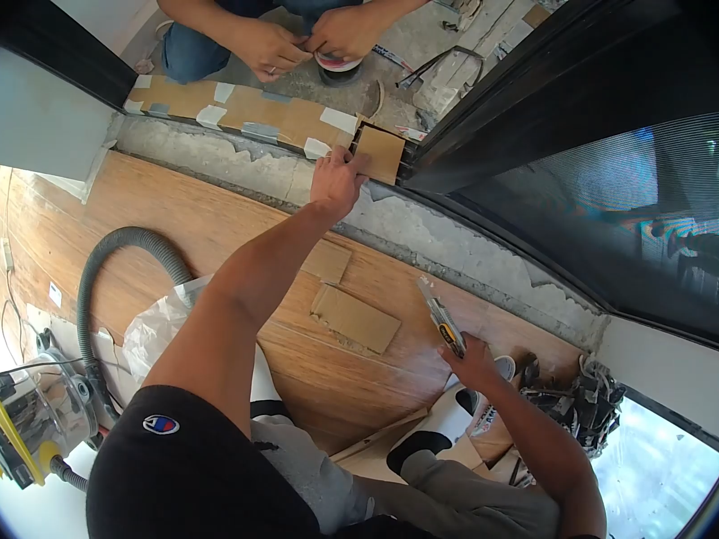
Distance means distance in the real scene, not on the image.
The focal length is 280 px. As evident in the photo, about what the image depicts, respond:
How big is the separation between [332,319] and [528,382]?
52.1 cm

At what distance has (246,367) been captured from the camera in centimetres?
20.3

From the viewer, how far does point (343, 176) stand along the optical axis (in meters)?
0.420

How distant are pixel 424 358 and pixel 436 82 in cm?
62.8

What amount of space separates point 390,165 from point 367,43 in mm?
235

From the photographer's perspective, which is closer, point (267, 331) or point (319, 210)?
point (319, 210)

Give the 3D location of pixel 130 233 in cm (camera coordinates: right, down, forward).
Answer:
(-46.5, -7.8, 41.6)

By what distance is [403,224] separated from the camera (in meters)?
0.556

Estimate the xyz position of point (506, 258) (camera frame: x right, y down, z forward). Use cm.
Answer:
(34.8, -2.8, 58.5)

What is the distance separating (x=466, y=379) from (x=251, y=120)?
0.617m

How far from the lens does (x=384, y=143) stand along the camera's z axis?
0.487m

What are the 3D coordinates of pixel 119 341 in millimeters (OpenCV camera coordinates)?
(-573, 168, 456)

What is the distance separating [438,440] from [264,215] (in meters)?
0.594

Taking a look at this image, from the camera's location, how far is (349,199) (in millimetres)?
434

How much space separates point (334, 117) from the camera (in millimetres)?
471

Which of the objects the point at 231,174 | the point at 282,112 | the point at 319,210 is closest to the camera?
the point at 319,210

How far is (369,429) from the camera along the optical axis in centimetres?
54.5

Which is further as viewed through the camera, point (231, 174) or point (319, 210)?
point (231, 174)

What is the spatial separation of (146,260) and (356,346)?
1.616ft

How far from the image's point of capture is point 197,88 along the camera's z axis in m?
0.429

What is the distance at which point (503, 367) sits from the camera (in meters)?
0.524

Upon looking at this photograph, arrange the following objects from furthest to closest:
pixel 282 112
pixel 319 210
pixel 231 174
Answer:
1. pixel 231 174
2. pixel 282 112
3. pixel 319 210
